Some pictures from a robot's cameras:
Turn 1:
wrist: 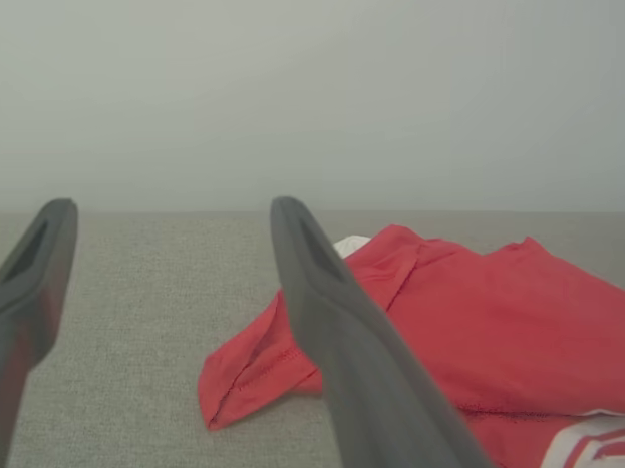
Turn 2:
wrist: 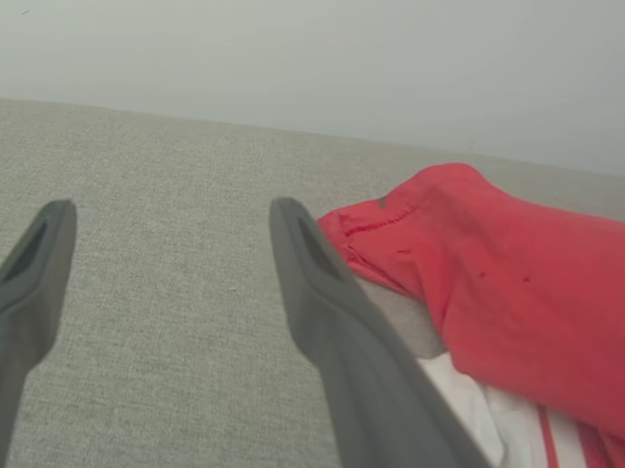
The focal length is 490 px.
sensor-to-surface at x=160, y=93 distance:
24 in.
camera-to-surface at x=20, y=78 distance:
23 in.
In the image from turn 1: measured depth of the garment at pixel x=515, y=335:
13 in.
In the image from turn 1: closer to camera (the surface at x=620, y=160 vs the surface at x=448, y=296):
The surface at x=448, y=296.
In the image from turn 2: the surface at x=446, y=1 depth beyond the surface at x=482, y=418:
13 in.
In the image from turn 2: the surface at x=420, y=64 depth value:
24 in.
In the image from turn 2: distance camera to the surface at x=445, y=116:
26 in.
